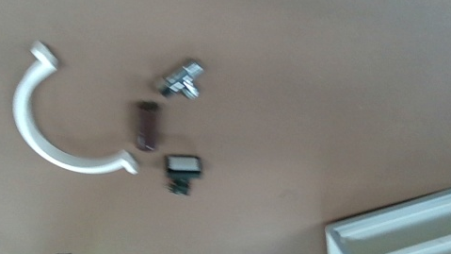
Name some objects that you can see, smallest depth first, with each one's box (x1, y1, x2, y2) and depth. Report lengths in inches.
white curved plastic part: [13, 42, 138, 174], 16.5 in
silver metal connector: [156, 59, 204, 99], 17.7 in
dark brown cylinder: [137, 101, 159, 151], 18.3 in

